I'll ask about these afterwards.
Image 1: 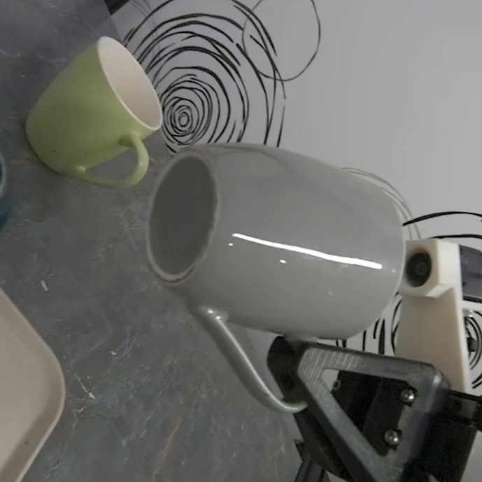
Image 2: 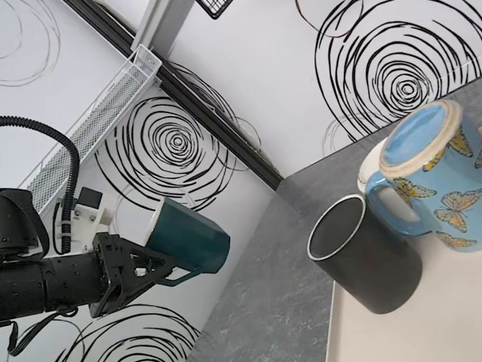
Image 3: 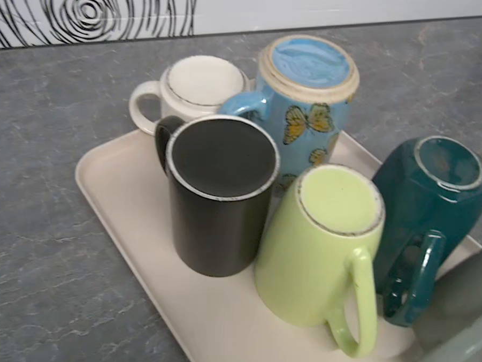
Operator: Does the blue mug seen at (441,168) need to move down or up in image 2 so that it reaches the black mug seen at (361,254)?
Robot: down
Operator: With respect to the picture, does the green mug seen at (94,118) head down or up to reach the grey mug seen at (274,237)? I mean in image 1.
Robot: down
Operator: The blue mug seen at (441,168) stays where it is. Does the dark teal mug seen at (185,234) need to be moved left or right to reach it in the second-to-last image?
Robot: right
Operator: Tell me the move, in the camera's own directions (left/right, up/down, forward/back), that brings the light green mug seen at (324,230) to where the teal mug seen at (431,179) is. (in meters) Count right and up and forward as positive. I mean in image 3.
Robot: (0.076, 0.031, 0.020)
